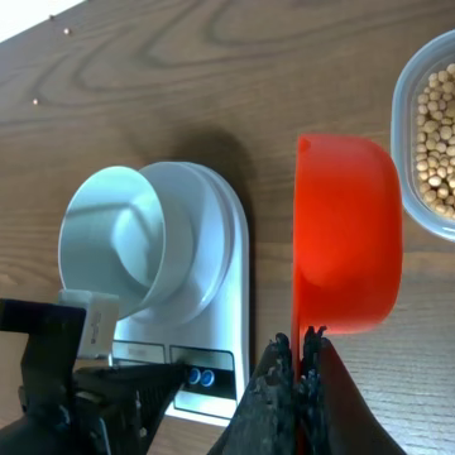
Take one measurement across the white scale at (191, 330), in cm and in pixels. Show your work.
Actual size: about 21.4 cm
Edge pixels: (171, 415), (210, 169)
Apparent size = sqrt((210 - 171)^2 + (415 - 169)^2) = 249 px
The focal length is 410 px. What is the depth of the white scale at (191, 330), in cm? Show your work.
Depth = focal length * actual size / apparent size = 410 * 21.4 / 249 = 35.2 cm
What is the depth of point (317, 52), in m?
0.34
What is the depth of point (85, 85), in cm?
48.5
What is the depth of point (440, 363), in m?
0.27
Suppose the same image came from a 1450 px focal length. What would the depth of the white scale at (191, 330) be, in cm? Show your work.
Depth = focal length * actual size / apparent size = 1450 * 21.4 / 249 = 124.6 cm
